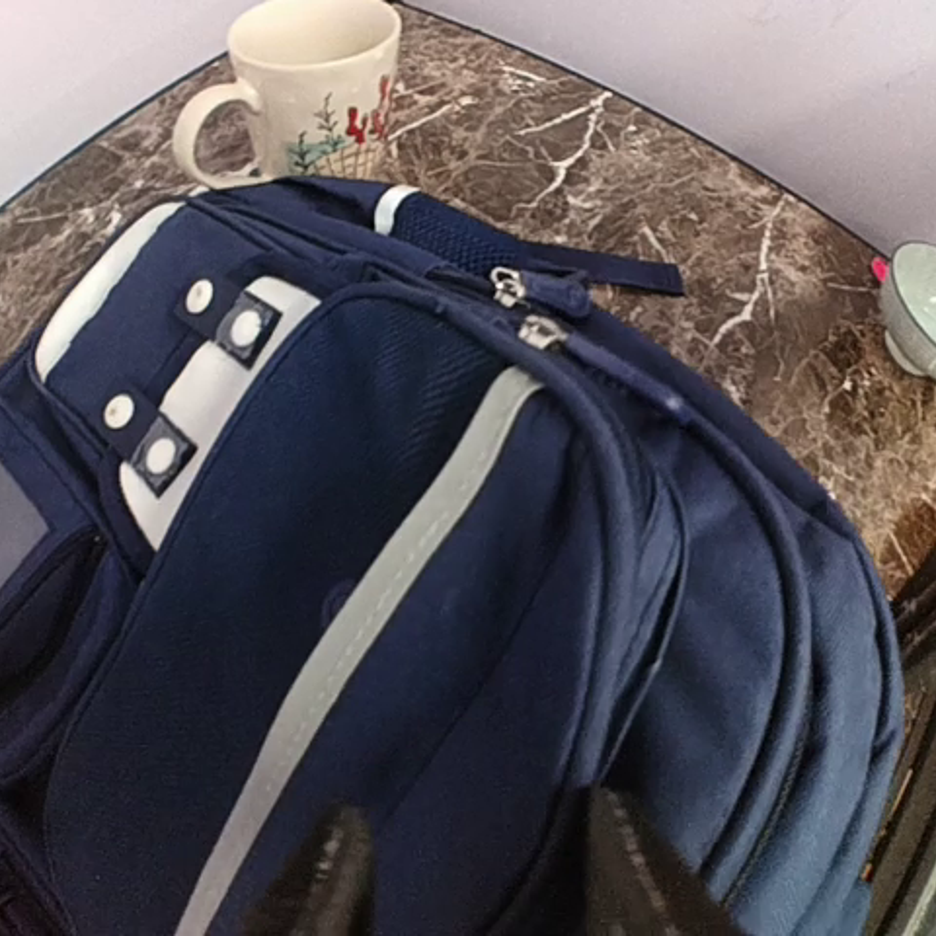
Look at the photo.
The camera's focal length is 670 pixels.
> How far ahead of your fingertips is the bag located at <104, 623>, counting only the way the gripper faces?
Estimated 12.6 cm.
> How far laterally do the gripper fingers have to travel to be aligned with the bag located at <104, 623>?
Something like 14.7 cm to the left.
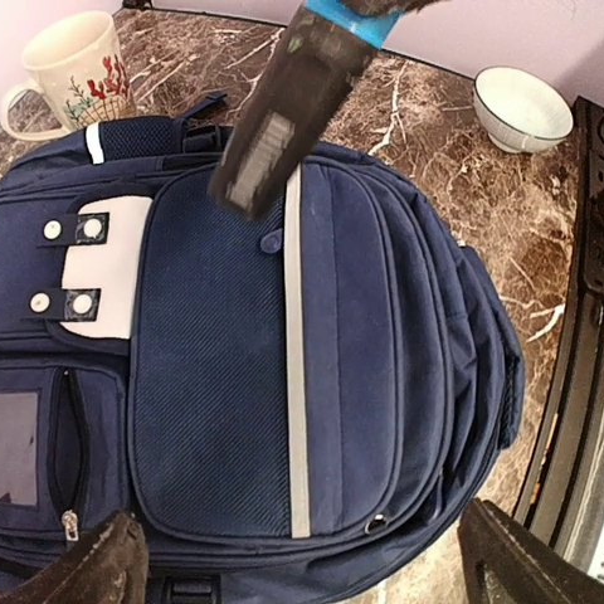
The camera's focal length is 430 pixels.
> How far ahead of your fingertips is the silver zip slider, counting only the way the gripper faces?
Estimated 8.2 cm.
> How far laterally do the gripper fingers have to travel to be aligned with the silver zip slider?
Something like 14.0 cm to the left.
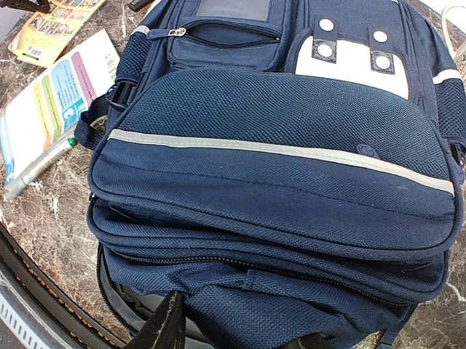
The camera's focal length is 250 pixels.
> How far ahead of your fingertips is the booklet located at <38, 121>, counting only the way the gripper faces?
Estimated 21.1 cm.
> How far laterally do the gripper fingers have to travel to be aligned with the zipper slider located at <154, 34>?
Something like 7.7 cm to the left.
